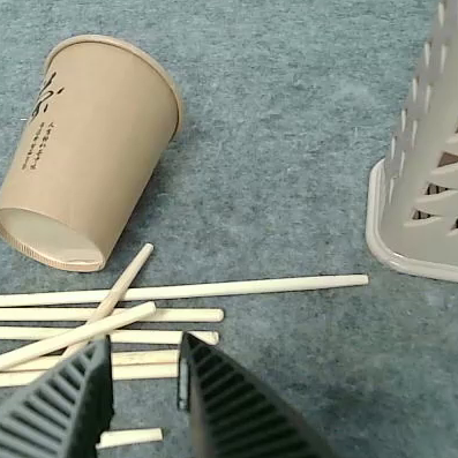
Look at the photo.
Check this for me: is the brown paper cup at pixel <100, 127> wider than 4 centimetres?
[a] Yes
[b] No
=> a
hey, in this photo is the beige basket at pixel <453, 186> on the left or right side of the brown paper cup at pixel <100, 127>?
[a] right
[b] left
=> a
